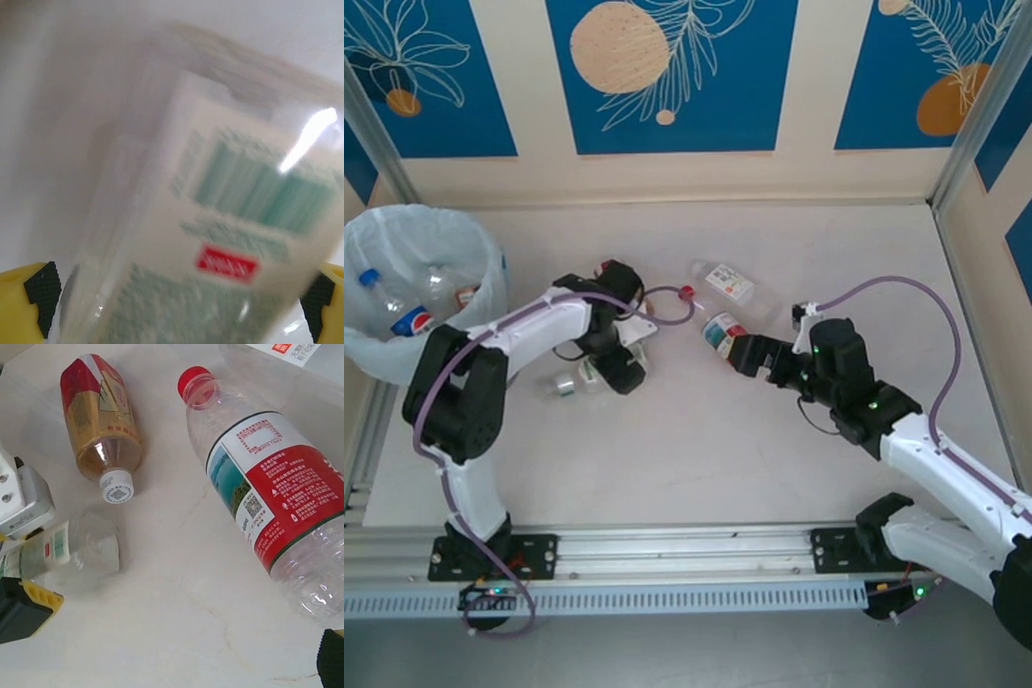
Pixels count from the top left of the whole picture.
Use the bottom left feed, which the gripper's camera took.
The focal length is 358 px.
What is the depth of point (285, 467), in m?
0.203
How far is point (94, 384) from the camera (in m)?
0.368
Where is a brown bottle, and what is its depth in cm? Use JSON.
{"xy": [98, 413], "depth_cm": 34.5}
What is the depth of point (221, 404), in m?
0.262
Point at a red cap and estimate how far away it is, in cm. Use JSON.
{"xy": [194, 383], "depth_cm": 29.8}
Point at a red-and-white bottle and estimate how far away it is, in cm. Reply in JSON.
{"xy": [278, 495], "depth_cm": 19.9}
